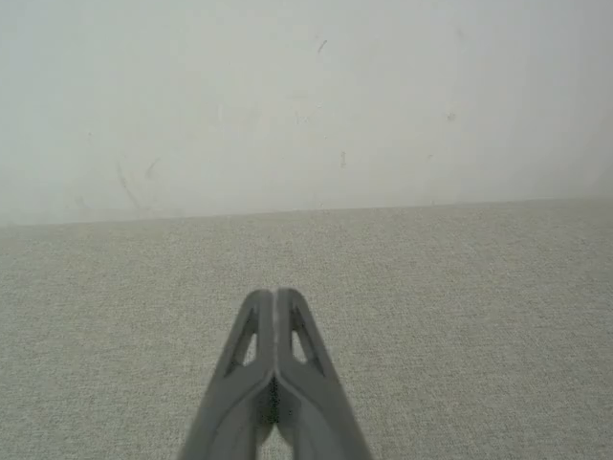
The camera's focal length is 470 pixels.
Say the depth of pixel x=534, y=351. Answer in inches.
10.4 inches

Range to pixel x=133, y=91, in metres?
0.500 metres

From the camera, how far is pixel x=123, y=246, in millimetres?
367 millimetres

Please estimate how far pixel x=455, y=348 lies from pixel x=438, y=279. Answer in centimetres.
6.7 centimetres

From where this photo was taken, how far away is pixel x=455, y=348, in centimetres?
26.7 centimetres

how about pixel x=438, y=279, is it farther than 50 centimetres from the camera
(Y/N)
N

